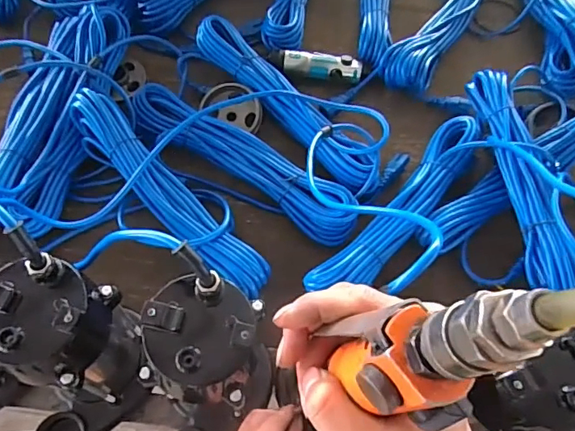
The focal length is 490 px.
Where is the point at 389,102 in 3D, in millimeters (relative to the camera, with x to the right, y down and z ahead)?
(165, -183, 800)

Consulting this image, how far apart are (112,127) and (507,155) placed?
0.518m

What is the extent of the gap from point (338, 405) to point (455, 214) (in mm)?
470

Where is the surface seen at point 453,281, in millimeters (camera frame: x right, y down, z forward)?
(222, 88, 677)

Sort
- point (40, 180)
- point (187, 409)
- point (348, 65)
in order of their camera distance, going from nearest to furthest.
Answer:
point (187, 409) → point (40, 180) → point (348, 65)

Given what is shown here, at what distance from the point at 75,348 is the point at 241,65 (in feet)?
1.556

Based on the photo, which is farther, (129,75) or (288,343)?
(129,75)

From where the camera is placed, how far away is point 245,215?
67.6cm

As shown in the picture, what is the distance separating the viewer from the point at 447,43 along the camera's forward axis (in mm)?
792

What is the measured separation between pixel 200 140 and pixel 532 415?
0.494 meters

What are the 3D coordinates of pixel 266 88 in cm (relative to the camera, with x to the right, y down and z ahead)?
(-3.0, -18.5, 71.0)

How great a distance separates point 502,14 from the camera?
2.975 ft

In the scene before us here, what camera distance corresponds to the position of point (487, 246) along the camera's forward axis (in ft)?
2.239

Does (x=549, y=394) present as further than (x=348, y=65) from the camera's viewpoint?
No

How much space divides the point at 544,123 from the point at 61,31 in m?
0.746

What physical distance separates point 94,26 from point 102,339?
472mm

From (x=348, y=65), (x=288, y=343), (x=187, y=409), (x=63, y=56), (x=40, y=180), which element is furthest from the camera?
(x=348, y=65)

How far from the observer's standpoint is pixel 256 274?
59.4 centimetres

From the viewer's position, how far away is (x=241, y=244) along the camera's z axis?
60.6 cm

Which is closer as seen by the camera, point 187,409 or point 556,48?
point 187,409

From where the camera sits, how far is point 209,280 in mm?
364

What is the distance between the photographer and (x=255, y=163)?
66.7 cm

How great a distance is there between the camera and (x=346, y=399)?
0.231m
